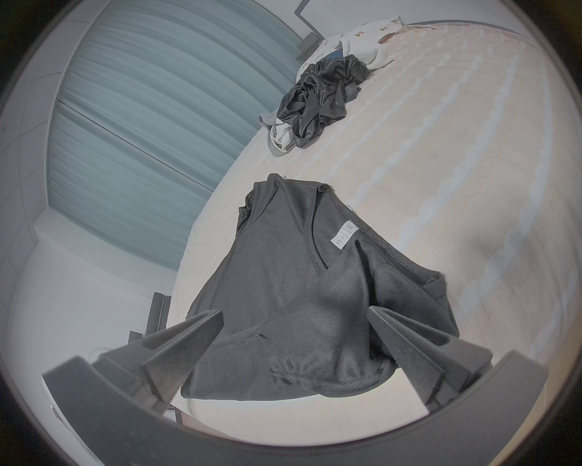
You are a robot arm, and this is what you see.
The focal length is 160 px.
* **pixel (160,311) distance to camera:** 1592mm
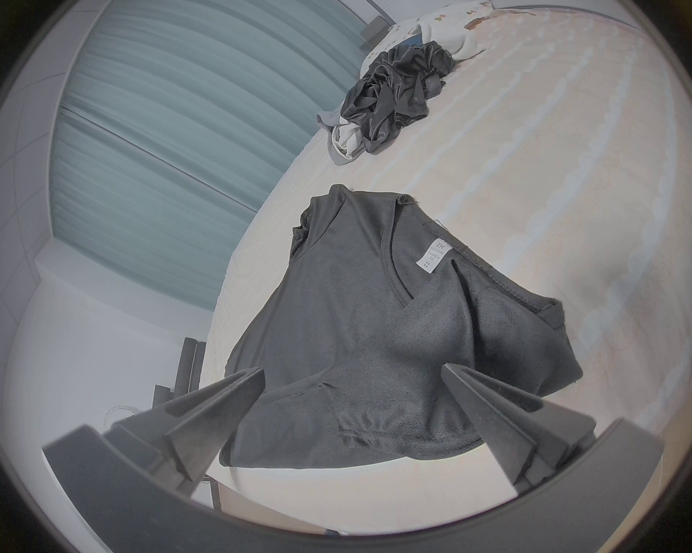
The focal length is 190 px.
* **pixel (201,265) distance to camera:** 1723mm
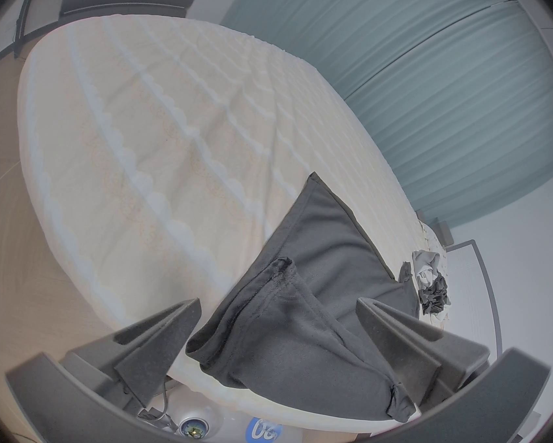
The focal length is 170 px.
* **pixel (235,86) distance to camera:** 246mm
